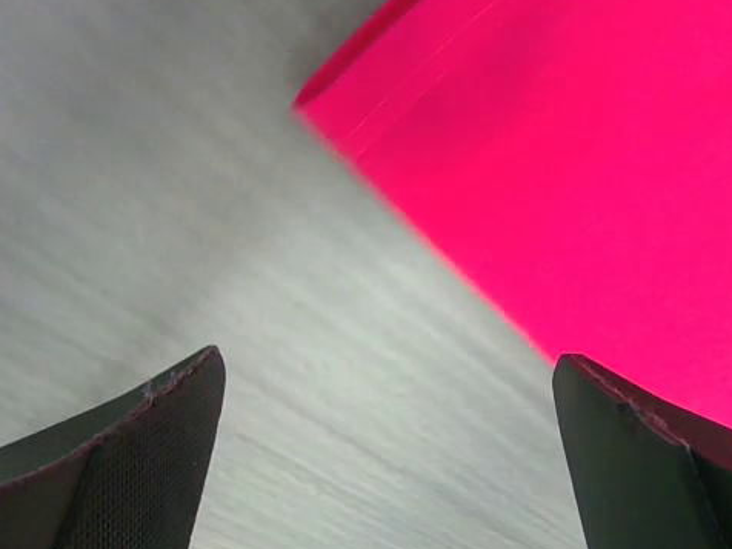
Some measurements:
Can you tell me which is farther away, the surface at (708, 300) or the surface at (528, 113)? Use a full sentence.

As for the surface at (708, 300) and the surface at (528, 113), the farther away is the surface at (708, 300).

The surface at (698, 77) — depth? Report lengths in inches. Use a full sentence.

The range from the camera to the surface at (698, 77) is 7.2 inches.

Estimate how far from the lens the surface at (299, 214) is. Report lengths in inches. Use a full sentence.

The surface at (299, 214) has a depth from the camera of 7.9 inches.

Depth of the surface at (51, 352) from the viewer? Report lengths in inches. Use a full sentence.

Seen from the camera, the surface at (51, 352) lies at a depth of 8.7 inches.

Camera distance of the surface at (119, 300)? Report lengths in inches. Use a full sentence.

The range from the camera to the surface at (119, 300) is 8.4 inches.

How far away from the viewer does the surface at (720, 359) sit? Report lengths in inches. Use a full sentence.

The picture puts the surface at (720, 359) at a depth of 9.6 inches.

